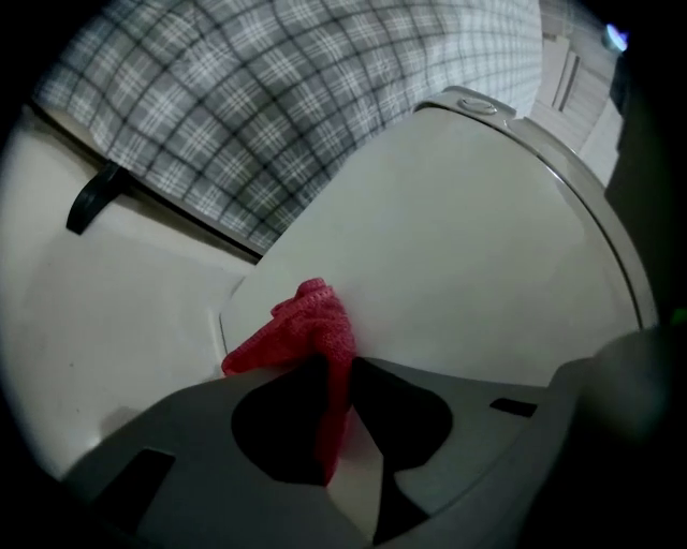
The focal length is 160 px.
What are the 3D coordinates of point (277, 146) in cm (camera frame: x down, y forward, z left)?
(-20.2, 21.0, 10.8)

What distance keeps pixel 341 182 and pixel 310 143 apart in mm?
162

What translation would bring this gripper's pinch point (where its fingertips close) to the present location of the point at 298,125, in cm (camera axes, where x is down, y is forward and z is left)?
(-28.5, 9.0, 8.1)

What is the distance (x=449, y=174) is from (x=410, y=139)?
0.062 meters

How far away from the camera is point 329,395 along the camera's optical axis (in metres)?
0.097

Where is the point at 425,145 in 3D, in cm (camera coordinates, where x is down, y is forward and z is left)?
(-11.7, 11.8, -7.5)

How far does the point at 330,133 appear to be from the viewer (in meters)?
0.229

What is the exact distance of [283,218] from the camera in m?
0.311

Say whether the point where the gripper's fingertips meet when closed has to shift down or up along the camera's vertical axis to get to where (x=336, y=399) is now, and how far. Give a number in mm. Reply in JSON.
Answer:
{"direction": "down", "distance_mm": 38}

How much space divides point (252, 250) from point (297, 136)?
0.815 ft

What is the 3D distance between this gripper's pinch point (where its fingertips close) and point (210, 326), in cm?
21.3

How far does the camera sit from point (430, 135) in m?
0.119

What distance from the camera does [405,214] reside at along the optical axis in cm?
11.2

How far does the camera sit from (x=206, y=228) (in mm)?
249

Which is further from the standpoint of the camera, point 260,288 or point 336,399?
point 260,288

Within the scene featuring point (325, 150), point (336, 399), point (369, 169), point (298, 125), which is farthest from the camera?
point (325, 150)

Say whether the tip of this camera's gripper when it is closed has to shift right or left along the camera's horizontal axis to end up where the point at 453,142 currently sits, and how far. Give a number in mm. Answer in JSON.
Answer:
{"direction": "right", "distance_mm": 91}

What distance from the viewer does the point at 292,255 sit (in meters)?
0.154

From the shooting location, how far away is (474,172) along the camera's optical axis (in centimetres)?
9.3

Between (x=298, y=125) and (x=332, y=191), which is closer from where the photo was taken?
(x=332, y=191)

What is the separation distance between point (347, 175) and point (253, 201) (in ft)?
0.670

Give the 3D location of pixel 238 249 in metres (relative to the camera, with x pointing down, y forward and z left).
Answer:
(-0.049, 0.316, 0.233)

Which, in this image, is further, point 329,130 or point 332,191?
point 329,130

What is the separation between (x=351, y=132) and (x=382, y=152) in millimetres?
175

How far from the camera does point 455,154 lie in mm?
103

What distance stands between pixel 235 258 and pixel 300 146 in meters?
0.261

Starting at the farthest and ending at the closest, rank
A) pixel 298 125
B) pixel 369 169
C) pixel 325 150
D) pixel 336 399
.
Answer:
pixel 325 150
pixel 298 125
pixel 369 169
pixel 336 399
